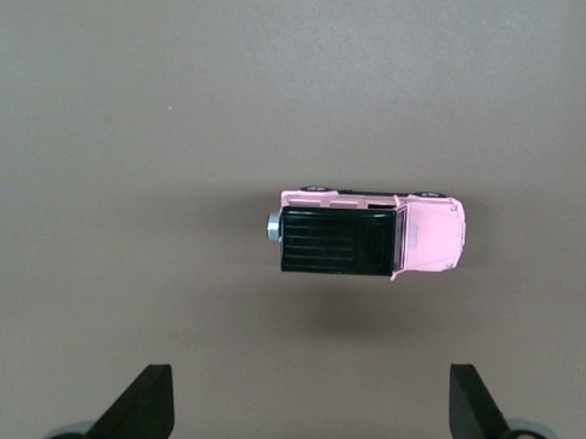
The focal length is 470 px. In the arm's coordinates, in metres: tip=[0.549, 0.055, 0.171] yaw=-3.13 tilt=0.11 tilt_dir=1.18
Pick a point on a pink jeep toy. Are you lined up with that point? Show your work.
Pink jeep toy: pixel (329, 231)
Spot straight below the gripper: (335, 252)
Gap right in the picture ≈ -0.003 m
Gap up in the picture ≈ 0.014 m
Picture right, in the arm's axes = (cos(yaw), sin(yaw)) = (cos(-3.13), sin(-3.13)) = (-1.000, -0.012)
Picture up, in the arm's axes = (-sin(yaw), cos(yaw)) = (0.012, -1.000)
Move = gap right · picture right + gap up · picture up = -0.003 · (-1.000, -0.012) + 0.014 · (0.012, -1.000) = (0.003, -0.014) m
New position = tip + move = (0.549, 0.055) + (0.003, -0.014) = (0.552, 0.041) m
Distance to move = √(0.003² + (-0.014)²) = 0.014 m
Lined up (within 0.02 m)? 0.014 < 0.02, so yes
